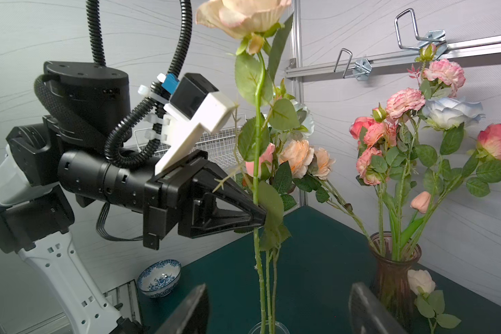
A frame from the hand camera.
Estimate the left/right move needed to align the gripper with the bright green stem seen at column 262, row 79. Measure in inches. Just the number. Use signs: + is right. -0.5
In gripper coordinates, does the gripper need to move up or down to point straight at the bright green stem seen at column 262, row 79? up
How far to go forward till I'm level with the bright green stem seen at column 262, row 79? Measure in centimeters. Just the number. 15.4
